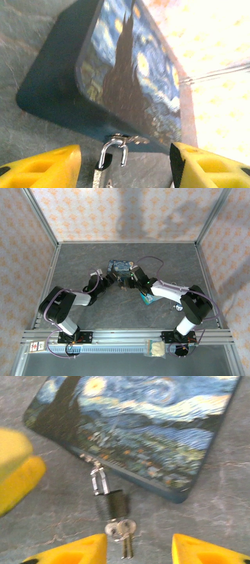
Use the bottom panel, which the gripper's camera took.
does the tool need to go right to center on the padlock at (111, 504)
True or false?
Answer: false
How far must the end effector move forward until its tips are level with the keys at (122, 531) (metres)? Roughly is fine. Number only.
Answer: 0.07
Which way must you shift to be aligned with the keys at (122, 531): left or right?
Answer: left
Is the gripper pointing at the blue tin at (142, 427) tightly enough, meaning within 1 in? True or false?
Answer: false
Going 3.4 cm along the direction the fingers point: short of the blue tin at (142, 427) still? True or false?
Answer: true
